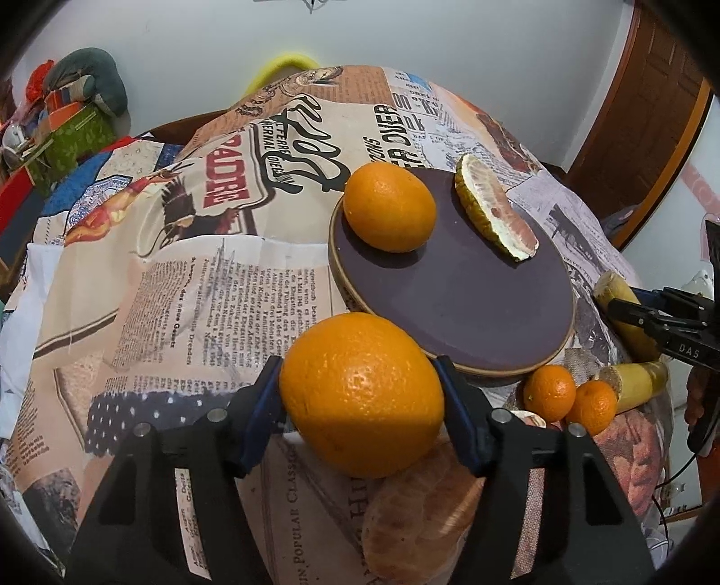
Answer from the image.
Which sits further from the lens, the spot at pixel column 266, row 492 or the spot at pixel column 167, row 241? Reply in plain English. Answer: Of the spot at pixel column 167, row 241 and the spot at pixel column 266, row 492, the one with the larger depth is the spot at pixel column 167, row 241.
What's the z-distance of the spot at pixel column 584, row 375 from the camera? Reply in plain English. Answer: The camera sees the spot at pixel column 584, row 375 at a depth of 14.4 cm.
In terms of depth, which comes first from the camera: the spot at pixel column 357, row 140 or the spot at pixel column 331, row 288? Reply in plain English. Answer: For the spot at pixel column 357, row 140 versus the spot at pixel column 331, row 288, closer to the camera is the spot at pixel column 331, row 288.
